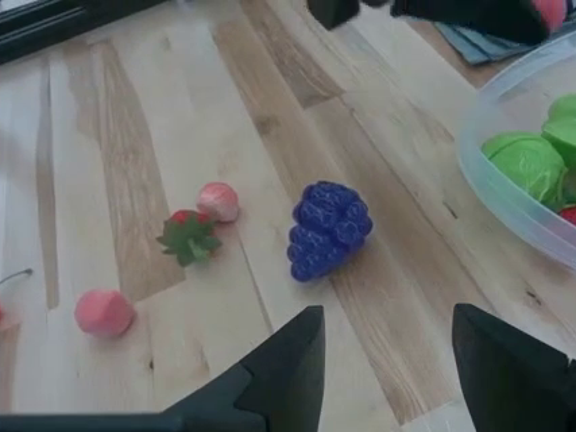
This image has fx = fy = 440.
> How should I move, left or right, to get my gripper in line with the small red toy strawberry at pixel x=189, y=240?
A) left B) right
A) left
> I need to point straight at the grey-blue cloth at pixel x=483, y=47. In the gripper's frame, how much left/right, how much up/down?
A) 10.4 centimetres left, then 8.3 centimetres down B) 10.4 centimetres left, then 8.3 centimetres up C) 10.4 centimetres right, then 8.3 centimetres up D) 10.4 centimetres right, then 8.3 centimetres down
C) 10.4 centimetres right, then 8.3 centimetres up
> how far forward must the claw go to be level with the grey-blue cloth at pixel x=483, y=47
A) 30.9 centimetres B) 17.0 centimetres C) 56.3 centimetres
A) 30.9 centimetres
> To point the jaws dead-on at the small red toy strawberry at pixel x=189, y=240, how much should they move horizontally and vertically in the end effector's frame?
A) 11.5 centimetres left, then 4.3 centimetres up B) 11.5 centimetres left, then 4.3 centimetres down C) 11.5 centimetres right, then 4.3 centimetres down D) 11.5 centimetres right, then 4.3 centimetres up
B) 11.5 centimetres left, then 4.3 centimetres down
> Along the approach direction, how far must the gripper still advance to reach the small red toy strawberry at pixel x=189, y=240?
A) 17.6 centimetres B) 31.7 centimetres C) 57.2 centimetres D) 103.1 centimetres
A) 17.6 centimetres
